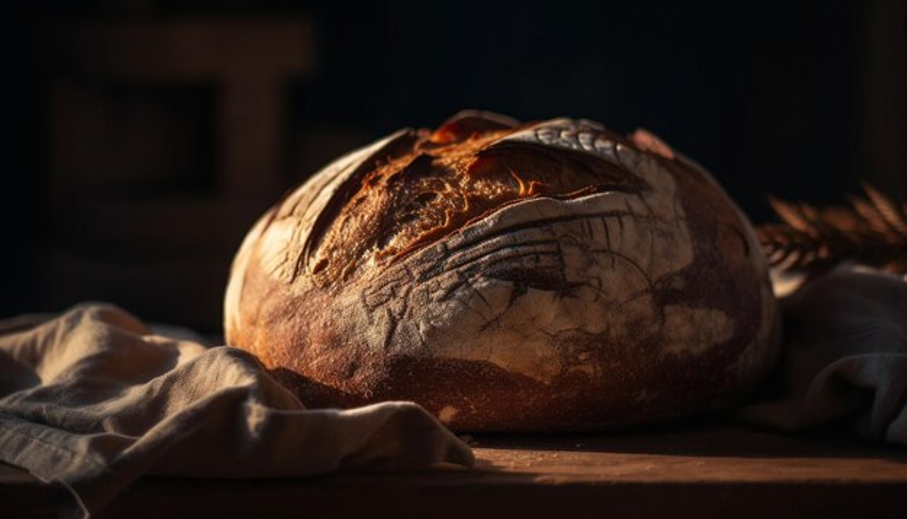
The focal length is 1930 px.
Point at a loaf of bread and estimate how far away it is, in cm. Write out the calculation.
Position in the image: (507, 281)
Opposite edges: (233, 273), (768, 286)
Span in pixels = √((768 - 233)² + (286 - 273)²) = 535 px
True span ≈ 24.0 cm
Depth = focal length · true span / span in pixels = 1930 · 24.0 / 535 = 86.6 cm
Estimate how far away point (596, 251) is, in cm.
85.7
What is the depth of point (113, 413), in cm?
83.4
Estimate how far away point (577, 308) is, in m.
0.85
